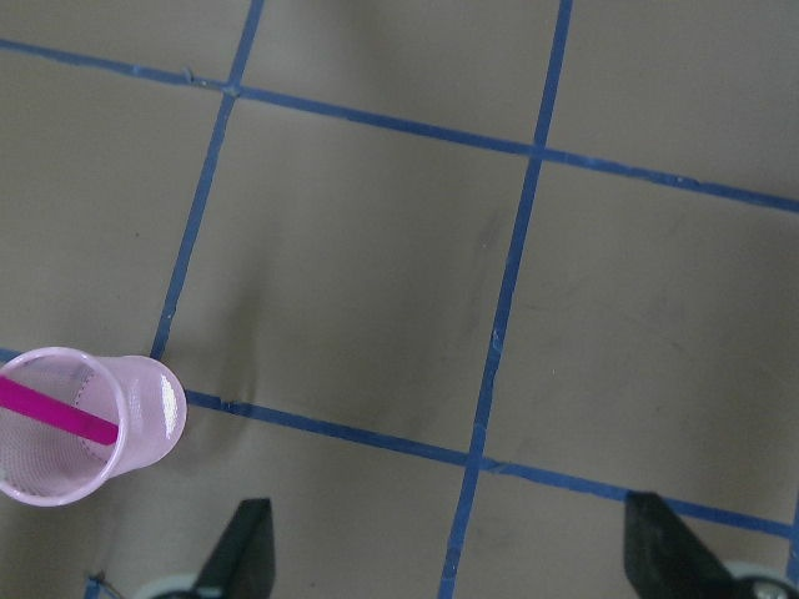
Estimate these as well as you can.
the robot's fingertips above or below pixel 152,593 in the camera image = above
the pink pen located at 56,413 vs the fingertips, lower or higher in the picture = higher
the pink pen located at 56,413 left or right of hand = left
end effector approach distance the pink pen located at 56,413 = 19 centimeters
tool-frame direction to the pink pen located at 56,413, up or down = down
